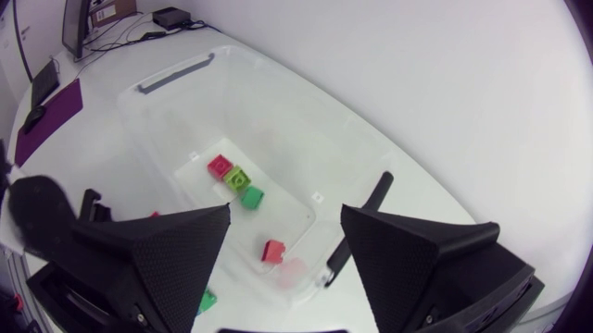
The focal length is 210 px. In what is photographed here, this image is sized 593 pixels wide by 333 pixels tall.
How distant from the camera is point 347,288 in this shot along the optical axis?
0.27 metres

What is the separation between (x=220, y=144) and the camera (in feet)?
1.25

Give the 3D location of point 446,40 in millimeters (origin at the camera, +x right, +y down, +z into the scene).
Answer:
(307, -225, 276)

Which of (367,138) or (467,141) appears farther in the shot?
(467,141)

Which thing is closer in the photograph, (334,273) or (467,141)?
(334,273)

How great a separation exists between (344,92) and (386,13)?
9.46 inches

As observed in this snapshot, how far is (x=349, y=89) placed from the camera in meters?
0.51

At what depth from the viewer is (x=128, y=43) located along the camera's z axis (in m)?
0.57

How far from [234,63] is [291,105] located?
0.368 ft

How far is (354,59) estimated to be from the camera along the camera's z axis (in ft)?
1.48

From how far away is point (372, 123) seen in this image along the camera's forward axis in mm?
515

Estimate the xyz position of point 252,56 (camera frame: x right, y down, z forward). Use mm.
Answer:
(-49, -136, 265)

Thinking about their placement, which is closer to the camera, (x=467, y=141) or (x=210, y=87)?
(x=210, y=87)

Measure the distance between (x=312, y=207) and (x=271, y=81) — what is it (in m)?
0.20

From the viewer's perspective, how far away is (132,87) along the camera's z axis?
0.19 metres

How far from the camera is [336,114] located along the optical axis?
0.23 metres

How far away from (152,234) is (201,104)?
0.29 metres
